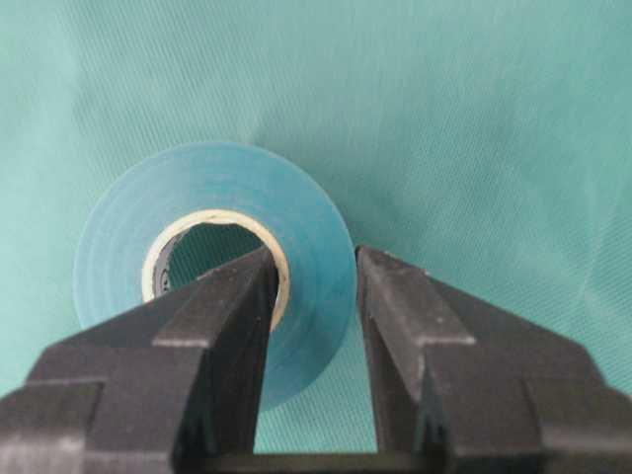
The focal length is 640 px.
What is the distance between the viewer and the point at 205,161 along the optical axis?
14.9cm

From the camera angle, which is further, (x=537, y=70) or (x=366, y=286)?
(x=537, y=70)

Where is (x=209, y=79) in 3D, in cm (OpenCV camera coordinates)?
(-3.0, -5.0, 19.1)

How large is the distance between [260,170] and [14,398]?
8.3 cm

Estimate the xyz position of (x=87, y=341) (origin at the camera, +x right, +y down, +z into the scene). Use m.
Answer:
(-0.032, 0.013, 0.091)

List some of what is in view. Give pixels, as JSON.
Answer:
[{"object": "teal roll", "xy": [212, 261]}]

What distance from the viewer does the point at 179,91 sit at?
0.191 metres

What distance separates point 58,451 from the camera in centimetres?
7.9

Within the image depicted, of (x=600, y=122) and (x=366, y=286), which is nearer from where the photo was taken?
(x=366, y=286)

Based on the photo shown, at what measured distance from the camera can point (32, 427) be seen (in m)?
0.079

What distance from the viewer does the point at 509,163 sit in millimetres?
194

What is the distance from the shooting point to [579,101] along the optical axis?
7.68 inches

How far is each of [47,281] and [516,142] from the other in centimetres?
14.7

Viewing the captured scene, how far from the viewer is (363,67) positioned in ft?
0.633

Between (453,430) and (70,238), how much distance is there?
0.145 m

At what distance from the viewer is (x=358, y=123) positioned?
193 mm

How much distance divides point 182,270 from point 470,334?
0.343ft
